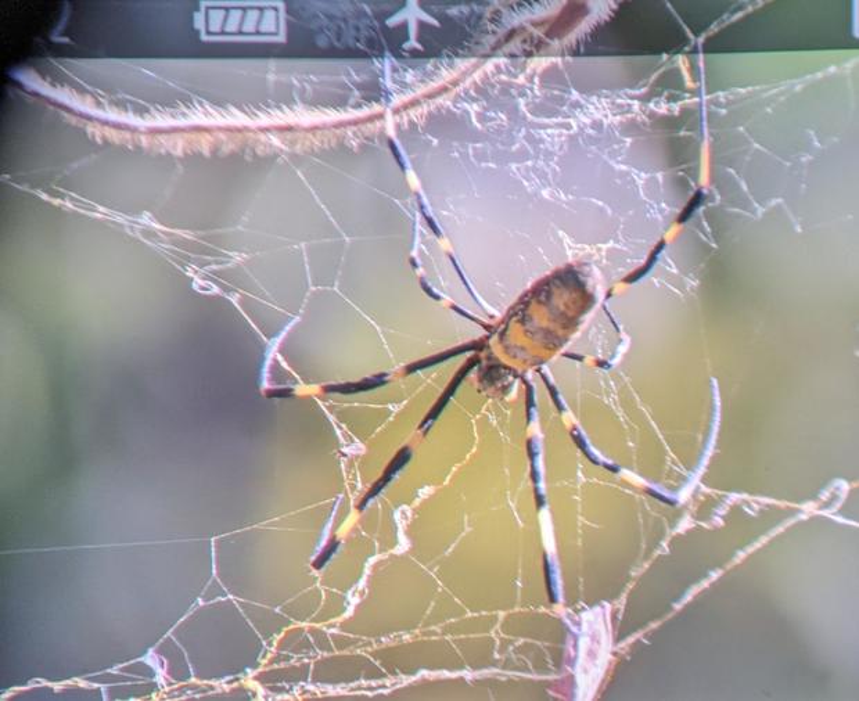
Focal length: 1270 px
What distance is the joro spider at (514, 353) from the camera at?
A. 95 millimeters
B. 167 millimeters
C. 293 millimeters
B.
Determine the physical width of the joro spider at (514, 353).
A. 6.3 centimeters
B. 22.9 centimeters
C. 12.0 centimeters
A.
